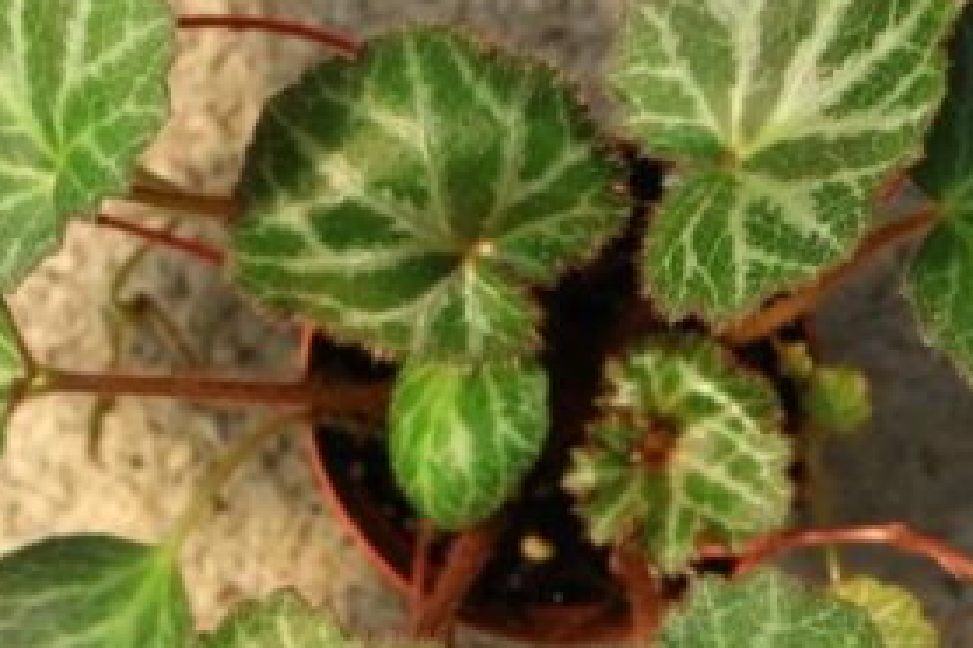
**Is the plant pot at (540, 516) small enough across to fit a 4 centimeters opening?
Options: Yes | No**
No

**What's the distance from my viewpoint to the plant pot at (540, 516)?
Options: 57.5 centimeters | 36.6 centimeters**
57.5 centimeters

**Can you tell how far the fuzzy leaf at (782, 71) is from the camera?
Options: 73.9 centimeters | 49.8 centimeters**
49.8 centimeters

